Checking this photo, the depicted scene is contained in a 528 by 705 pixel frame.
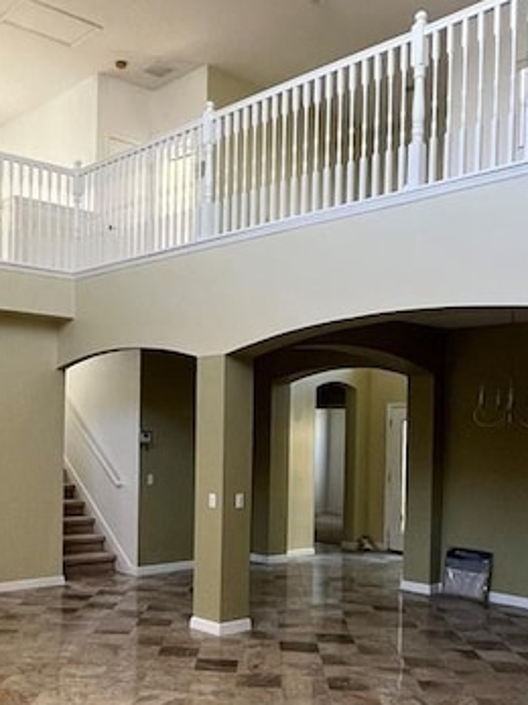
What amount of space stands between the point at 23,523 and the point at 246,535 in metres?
2.83

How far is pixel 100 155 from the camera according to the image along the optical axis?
10349 millimetres

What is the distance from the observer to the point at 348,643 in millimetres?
6513

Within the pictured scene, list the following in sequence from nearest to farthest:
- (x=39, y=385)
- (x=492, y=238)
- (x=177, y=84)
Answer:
(x=492, y=238) < (x=39, y=385) < (x=177, y=84)

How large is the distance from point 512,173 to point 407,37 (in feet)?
4.80

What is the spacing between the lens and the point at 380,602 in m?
8.19

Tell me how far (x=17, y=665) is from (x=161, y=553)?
4.26 meters

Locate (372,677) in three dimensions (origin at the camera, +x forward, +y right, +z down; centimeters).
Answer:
(558, 77, 235)

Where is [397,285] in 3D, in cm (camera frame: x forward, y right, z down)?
(567, 89, -43)

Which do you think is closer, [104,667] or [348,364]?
[104,667]

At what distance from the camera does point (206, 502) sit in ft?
22.1

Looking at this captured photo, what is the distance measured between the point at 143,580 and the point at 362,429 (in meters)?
4.65

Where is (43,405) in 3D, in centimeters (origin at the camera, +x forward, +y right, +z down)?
(851, -244, 60)

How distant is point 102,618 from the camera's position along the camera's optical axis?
7007 millimetres

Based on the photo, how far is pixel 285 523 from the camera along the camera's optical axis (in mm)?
10942

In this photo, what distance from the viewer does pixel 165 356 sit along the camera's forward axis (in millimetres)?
9949

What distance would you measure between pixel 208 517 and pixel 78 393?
442 cm

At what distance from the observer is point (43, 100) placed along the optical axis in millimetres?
11289

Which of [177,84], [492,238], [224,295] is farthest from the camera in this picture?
[177,84]

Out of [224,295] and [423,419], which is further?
[423,419]

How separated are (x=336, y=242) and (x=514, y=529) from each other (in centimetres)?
404

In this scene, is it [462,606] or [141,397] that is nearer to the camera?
[462,606]

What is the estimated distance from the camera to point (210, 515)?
671 centimetres
